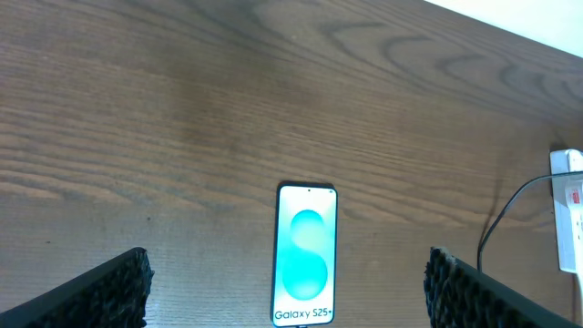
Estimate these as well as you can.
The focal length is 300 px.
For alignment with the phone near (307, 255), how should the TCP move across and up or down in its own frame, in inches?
0.6 inches to the right, then 6.8 inches down
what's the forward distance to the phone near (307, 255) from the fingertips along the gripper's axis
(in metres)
0.189 metres
